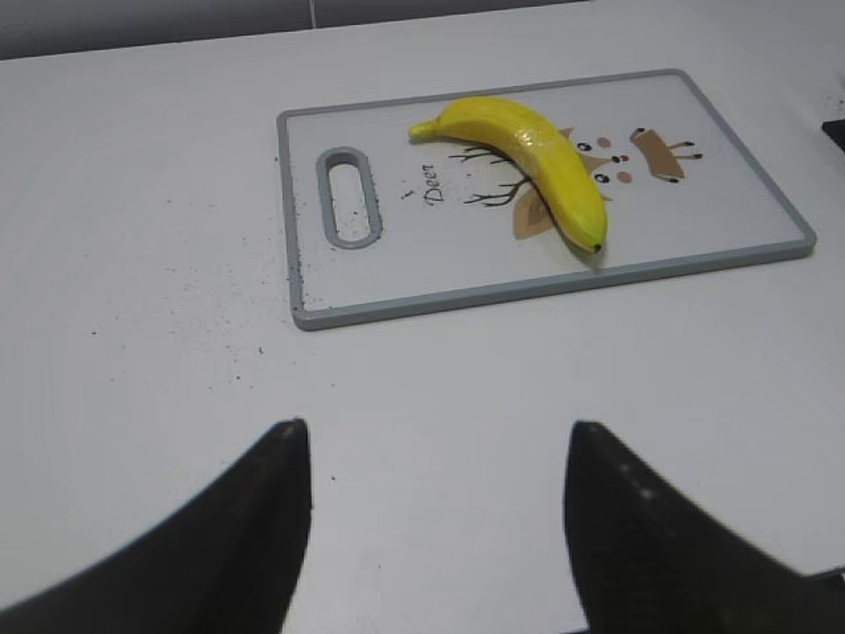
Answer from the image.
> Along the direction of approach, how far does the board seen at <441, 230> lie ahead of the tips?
~34.4 cm
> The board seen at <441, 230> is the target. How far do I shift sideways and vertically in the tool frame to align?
Right: 0.7 cm and down: 4.3 cm
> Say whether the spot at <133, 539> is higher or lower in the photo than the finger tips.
Lower
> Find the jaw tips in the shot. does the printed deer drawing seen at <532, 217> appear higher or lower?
Higher
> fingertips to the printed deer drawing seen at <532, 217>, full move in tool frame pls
Right: 7.2 cm, down: 3.5 cm and forward: 35.2 cm
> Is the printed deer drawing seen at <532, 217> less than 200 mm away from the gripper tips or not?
No
